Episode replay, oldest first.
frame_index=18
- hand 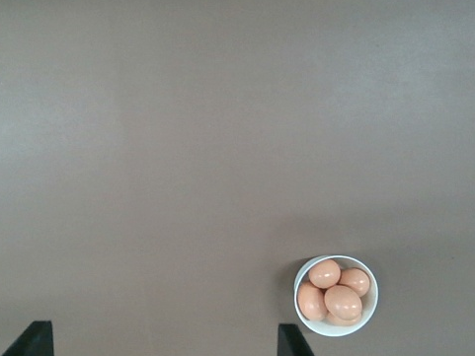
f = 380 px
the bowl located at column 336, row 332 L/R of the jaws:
Right
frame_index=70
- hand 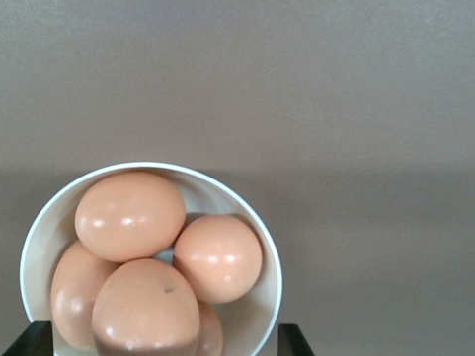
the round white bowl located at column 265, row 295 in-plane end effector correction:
Right: 4.7 centimeters, up: 0.5 centimeters
